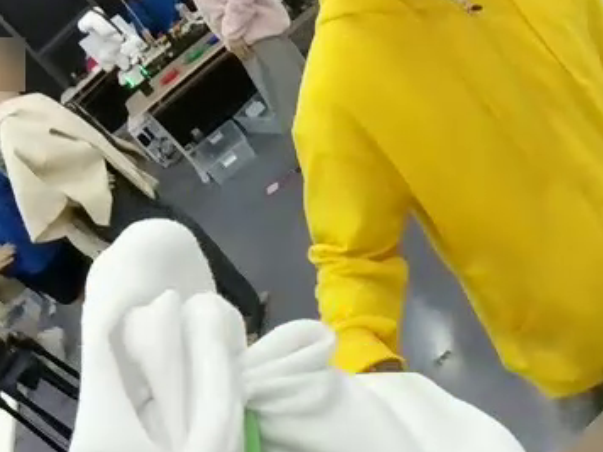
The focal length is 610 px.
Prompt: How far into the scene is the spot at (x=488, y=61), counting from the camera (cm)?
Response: 70.4 centimetres

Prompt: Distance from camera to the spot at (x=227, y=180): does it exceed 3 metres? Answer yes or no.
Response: yes

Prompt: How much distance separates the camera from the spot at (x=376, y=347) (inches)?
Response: 28.9 inches

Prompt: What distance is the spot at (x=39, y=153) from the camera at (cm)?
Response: 198.1 centimetres

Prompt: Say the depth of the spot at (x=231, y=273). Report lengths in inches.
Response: 105.6 inches

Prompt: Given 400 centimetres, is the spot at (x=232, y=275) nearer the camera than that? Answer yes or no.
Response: yes

